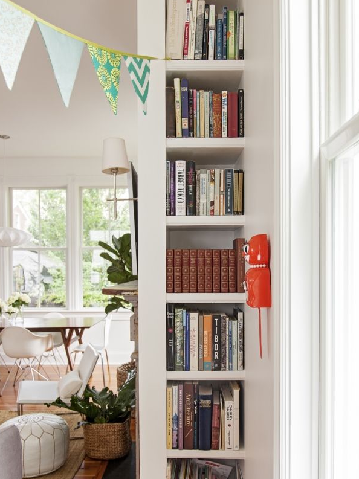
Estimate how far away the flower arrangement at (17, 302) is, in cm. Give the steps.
Edges: (7, 302), (30, 302)
Actual size ≈ 26.4 cm
Apparent size = 30 − 7 = 23 px
Focal length ≈ 450 px
Depth = focal length × actual size ÷ apparent size = 450 × 26.4 ÷ 23 = 516.5 cm
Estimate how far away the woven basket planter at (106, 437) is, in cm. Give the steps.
Edges: (83, 439), (131, 439)
Actual size ≈ 32.7 cm
Apparent size = 131 − 83 = 48 px
Depth = focal length × actual size ÷ apparent size = 450 × 32.7 ÷ 48 = 306.6 cm
